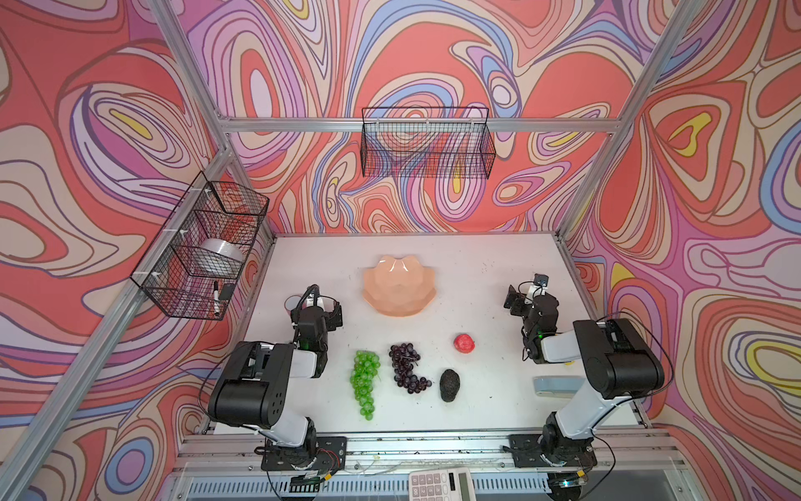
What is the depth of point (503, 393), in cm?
85.5
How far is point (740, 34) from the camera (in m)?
0.617
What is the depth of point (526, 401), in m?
0.840
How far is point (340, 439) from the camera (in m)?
0.761
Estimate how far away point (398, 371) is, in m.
0.847
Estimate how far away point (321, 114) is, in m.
0.917
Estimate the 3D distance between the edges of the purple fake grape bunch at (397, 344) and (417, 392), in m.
0.138
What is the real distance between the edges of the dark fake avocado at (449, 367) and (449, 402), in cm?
8.8
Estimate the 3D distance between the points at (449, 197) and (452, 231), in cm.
16.3
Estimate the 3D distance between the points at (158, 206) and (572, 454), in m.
1.100
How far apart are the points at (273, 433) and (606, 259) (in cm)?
106.8
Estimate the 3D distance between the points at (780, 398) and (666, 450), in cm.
32.1
